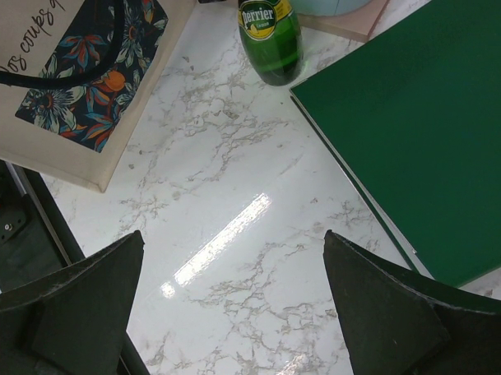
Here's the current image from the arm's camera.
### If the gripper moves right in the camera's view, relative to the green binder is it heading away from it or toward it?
Toward it.

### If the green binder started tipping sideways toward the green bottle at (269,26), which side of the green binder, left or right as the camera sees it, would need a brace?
Left.

